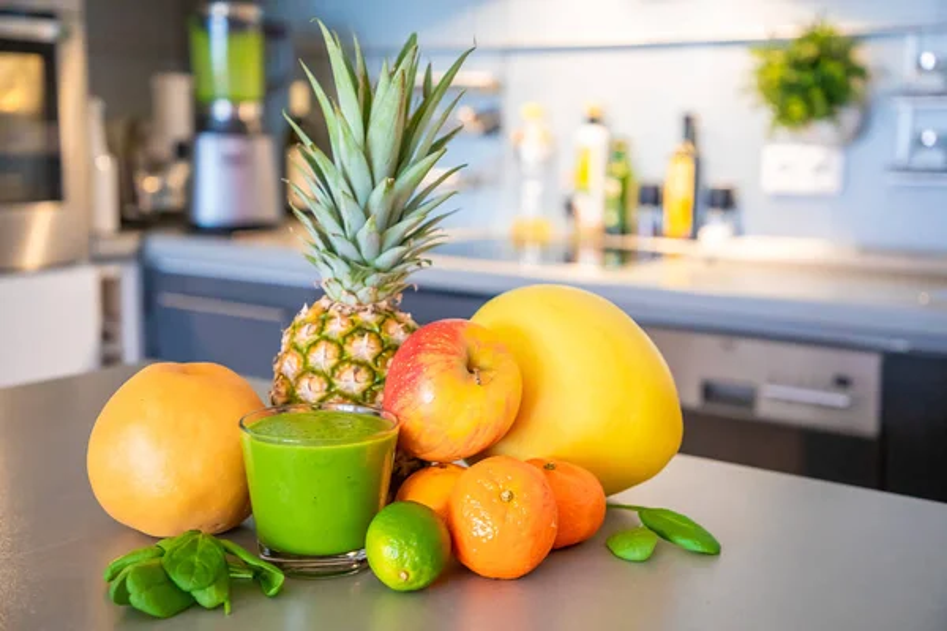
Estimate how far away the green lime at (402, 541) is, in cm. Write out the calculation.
Edge pixels: (407, 501), (407, 592)
True size ≈ 6.1 cm
Size in pixels = 592 - 501 = 91 px
Focal length ≈ 1110 px
Distance = focal length * true size / size in pixels = 1110 * 6.1 / 91 = 74.4 cm
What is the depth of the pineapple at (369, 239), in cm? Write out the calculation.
Edge pixels: (412, 33), (375, 407)
True size ≈ 31.6 cm
Size in pixels = sqrt((412 - 375)^2 + (407 - 33)^2) = 376 px
Distance = focal length * true size / size in pixels = 1110 * 31.6 / 376 = 93.3 cm
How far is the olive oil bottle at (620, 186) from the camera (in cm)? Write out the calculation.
Edge pixels: (622, 138), (619, 234)
True size ≈ 23.9 cm
Size in pixels = sqrt((622 - 619)^2 + (234 - 138)^2) = 96 px
Distance = focal length * true size / size in pixels = 1110 * 23.9 / 96 = 276.3 cm
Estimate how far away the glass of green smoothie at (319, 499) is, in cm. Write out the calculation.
Edge pixels: (319, 405), (319, 574)
True size ≈ 12.0 cm
Size in pixels = 574 - 405 = 169 px
Distance = focal length * true size / size in pixels = 1110 * 12.0 / 169 = 78.8 cm
